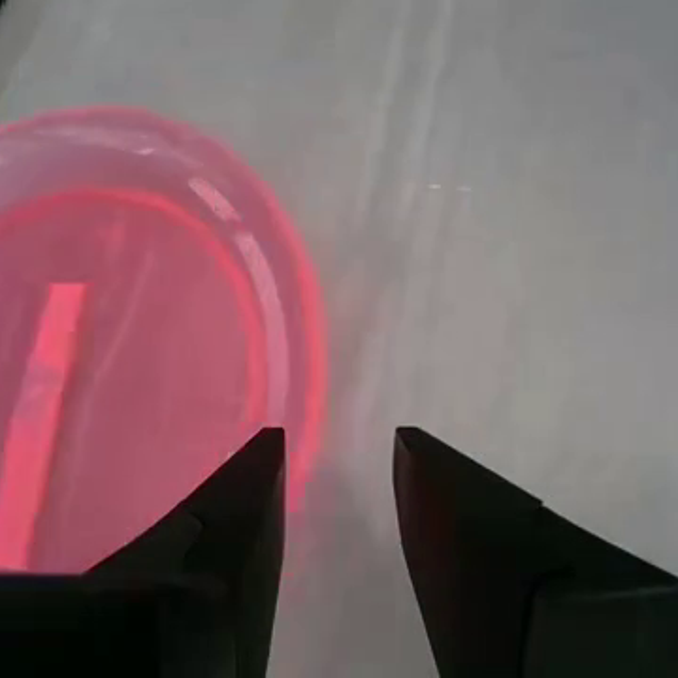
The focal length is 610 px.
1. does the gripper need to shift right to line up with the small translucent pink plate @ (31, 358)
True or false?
False.
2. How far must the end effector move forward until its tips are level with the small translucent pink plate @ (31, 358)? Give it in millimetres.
Around 59 millimetres.
